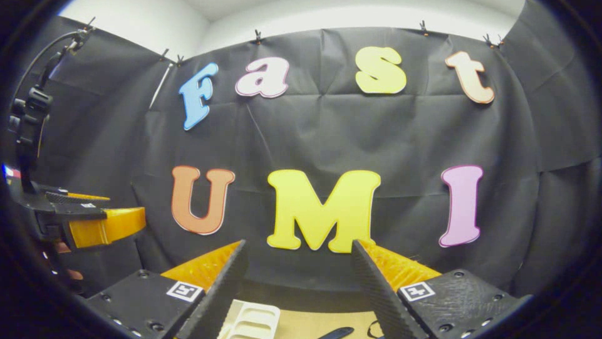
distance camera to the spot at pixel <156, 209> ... 750 millimetres
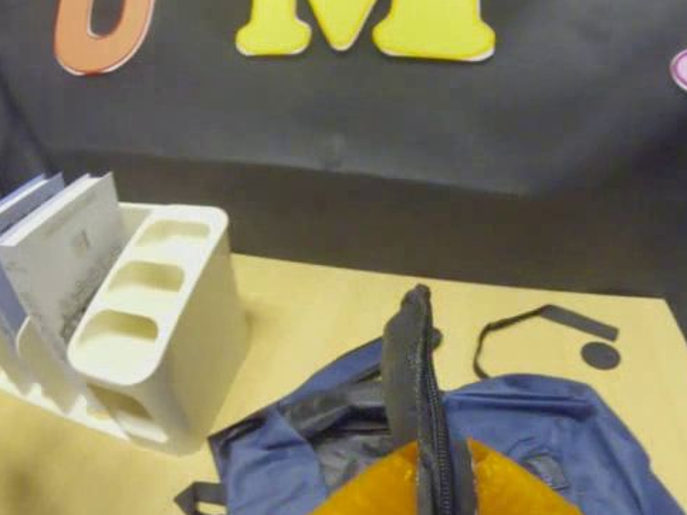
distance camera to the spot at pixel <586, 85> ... 478 millimetres
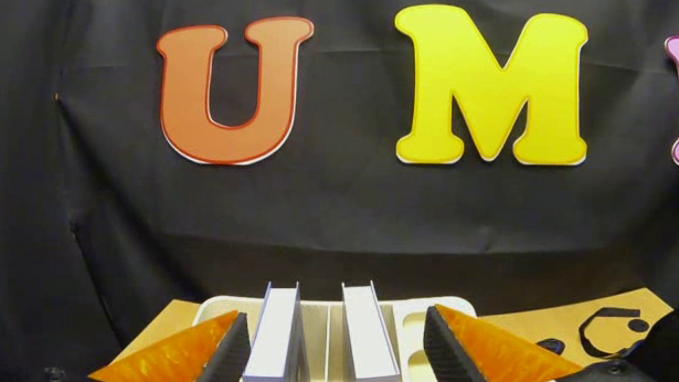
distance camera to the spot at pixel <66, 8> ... 491 millimetres
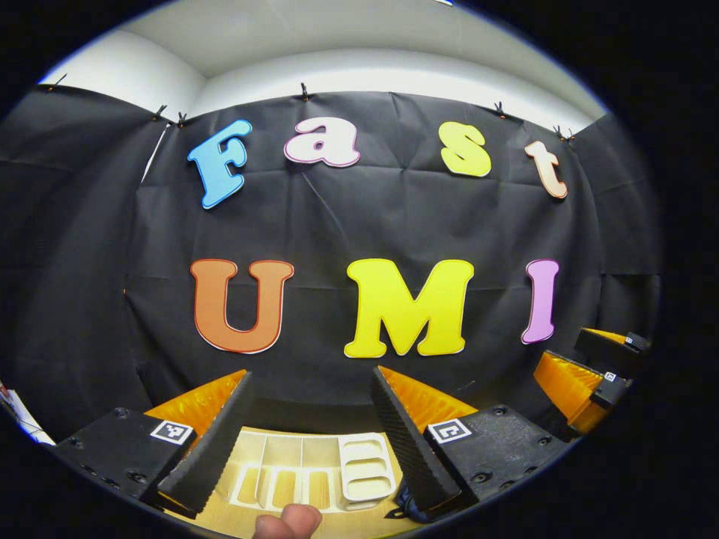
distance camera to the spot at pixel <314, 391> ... 555 millimetres
